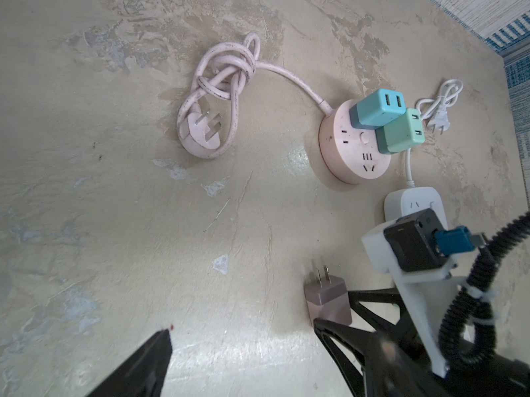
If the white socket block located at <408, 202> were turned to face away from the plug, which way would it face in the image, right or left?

Right.

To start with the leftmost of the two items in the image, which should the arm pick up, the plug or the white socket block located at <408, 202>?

The plug.

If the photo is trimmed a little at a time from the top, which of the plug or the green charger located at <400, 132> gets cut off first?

The green charger.

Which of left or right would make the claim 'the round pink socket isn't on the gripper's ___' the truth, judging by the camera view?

Left.

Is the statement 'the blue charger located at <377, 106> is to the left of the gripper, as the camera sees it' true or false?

False.

